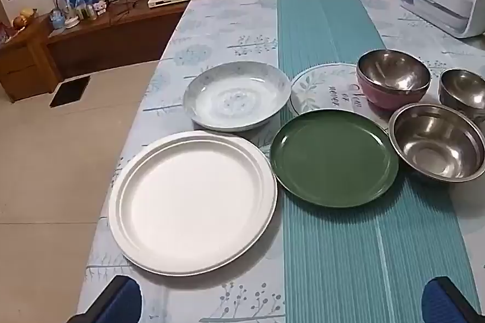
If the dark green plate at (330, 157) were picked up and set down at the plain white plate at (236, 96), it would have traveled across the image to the left.
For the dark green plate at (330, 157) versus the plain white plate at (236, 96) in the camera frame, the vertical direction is down.
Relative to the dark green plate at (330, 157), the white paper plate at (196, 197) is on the left in the image.
